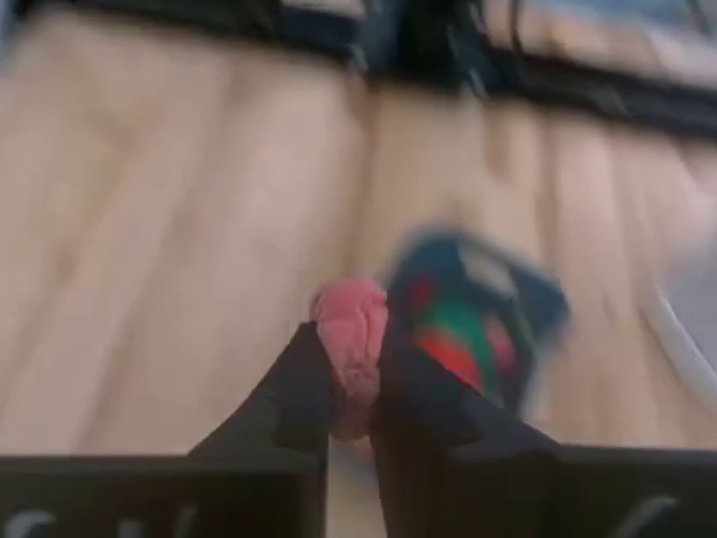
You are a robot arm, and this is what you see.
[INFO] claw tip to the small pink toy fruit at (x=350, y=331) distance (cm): 1.3
